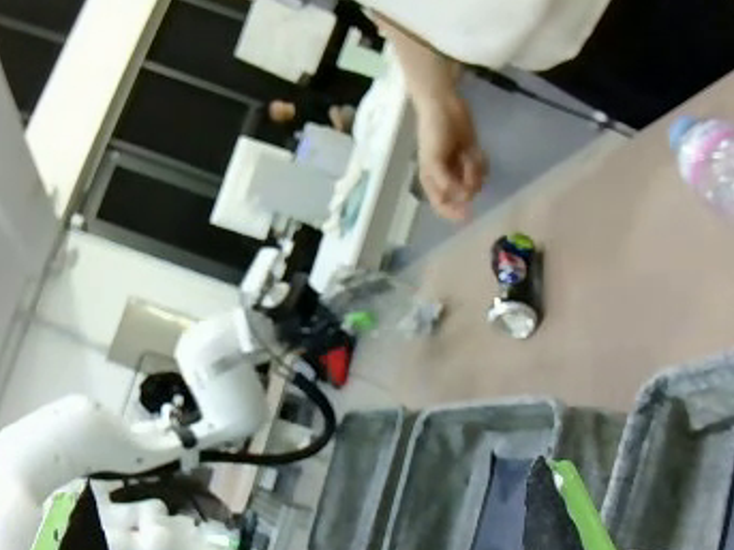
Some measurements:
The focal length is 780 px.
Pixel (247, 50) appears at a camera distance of 6733 mm.
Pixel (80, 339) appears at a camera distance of 6036 mm.
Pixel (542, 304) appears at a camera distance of 827 mm.
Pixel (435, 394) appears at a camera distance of 1054 mm.
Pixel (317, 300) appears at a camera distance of 1074 mm.
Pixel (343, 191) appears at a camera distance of 2496 mm.
